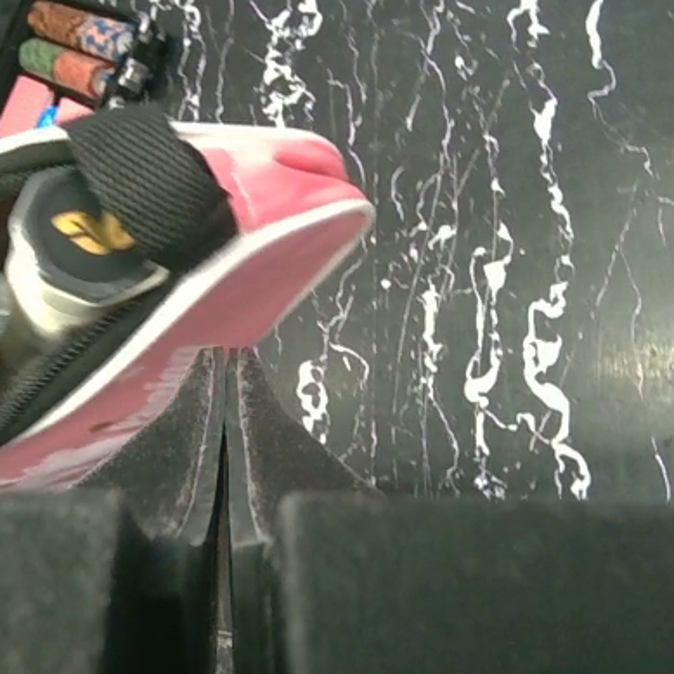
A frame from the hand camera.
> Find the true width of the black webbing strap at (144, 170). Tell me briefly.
About 19 millimeters, judging by the image.
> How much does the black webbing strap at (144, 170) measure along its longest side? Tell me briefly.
Roughly 34 millimeters at its longest.
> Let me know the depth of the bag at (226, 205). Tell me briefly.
139 millimeters or so.
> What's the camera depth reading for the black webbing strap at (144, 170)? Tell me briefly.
Maybe 135 millimeters.
